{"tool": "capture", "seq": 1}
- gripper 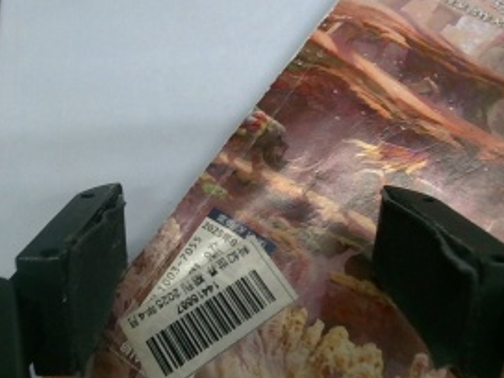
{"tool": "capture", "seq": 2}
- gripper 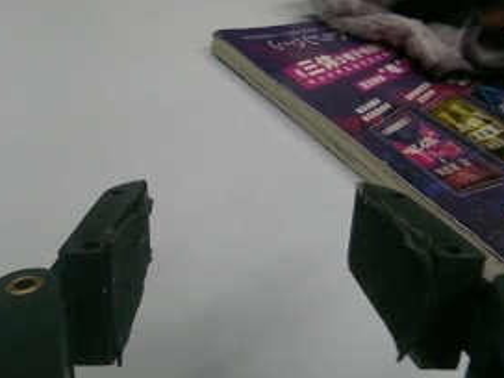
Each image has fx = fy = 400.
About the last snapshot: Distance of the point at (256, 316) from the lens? 5.6 in from the camera.
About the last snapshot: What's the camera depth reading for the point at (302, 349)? The depth is 5.4 in.
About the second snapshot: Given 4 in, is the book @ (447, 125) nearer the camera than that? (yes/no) no
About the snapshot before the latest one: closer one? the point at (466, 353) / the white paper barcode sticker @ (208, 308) It looks like the point at (466, 353) is nearer.
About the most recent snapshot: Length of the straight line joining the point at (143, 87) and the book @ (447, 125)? approx 6.9 in
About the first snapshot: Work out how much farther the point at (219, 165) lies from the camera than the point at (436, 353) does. By about 1.7 in.
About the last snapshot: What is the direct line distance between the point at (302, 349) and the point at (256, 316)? ~0.7 in
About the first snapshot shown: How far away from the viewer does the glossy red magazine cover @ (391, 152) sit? I'd estimate 5.0 in.
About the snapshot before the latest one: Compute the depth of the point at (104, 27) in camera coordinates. Close to 5.5 in.
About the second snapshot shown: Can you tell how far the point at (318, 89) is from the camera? Around 9.3 in.
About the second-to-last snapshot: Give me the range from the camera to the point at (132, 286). Somewhere near 4.0 in.
